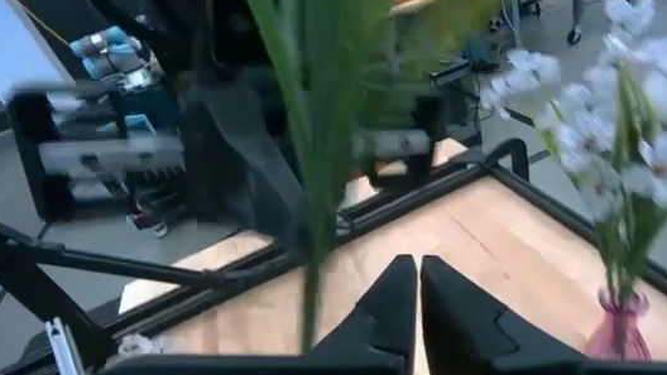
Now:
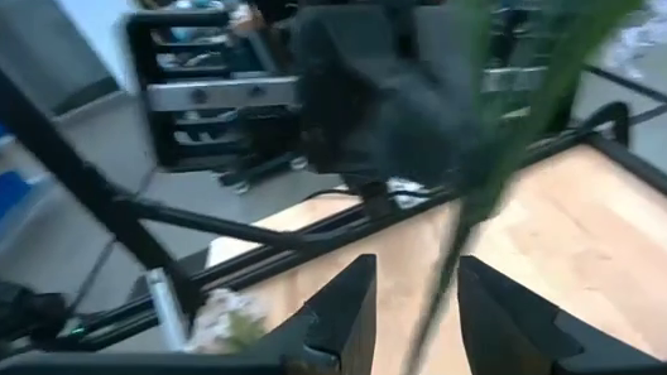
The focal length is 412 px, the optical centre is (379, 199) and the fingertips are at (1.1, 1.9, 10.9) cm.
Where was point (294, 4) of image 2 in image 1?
[189, 71]
